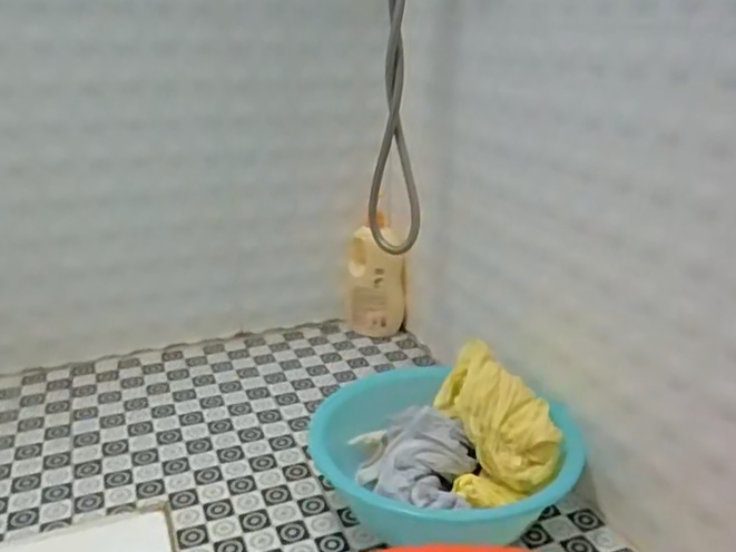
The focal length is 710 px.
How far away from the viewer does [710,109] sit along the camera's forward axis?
60.1 cm

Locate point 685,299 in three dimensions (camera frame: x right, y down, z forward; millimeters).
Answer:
(303, 23, 672)

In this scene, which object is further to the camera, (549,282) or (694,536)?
(549,282)

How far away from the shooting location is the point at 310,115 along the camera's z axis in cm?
111.2

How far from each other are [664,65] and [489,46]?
11.11 inches

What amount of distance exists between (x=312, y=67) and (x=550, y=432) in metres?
0.625

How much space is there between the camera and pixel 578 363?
33.40 inches

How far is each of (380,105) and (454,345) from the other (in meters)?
0.397

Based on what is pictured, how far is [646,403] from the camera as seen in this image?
2.472 feet

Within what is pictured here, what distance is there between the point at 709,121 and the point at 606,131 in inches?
5.24

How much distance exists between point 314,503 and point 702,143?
1.976ft

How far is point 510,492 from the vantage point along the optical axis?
2.639 feet

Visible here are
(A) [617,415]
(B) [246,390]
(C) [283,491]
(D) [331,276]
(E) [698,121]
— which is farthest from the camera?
(D) [331,276]

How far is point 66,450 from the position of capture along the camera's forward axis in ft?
3.239

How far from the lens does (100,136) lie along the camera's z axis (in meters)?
1.040

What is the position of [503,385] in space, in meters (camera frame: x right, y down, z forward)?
(0.164, 0.132, 0.851)

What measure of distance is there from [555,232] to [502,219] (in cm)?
10.9

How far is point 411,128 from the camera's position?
1070 mm

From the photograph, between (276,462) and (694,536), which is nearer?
(694,536)

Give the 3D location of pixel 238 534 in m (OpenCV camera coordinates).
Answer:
(-0.153, 0.306, 0.838)

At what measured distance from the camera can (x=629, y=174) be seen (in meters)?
0.709

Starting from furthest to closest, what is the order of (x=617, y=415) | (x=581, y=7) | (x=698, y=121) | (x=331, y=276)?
(x=331, y=276) > (x=617, y=415) > (x=581, y=7) > (x=698, y=121)

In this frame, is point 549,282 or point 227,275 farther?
point 227,275
